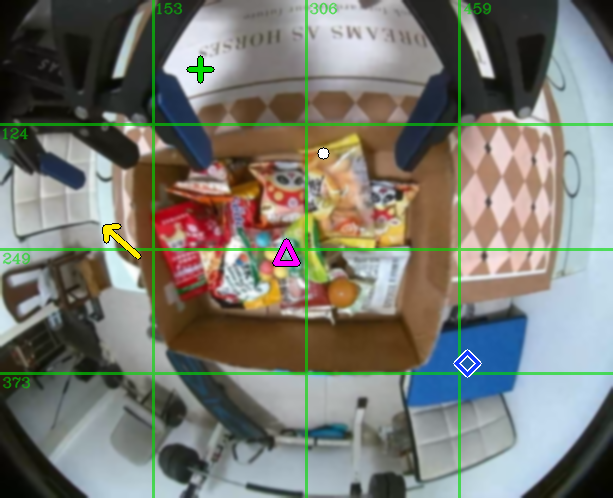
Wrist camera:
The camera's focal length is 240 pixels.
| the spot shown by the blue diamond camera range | 0.540 m. |
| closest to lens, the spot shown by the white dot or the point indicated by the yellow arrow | The spot shown by the white dot. |
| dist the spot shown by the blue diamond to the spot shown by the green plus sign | 0.992 m. |
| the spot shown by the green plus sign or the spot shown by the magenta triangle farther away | The spot shown by the green plus sign. |
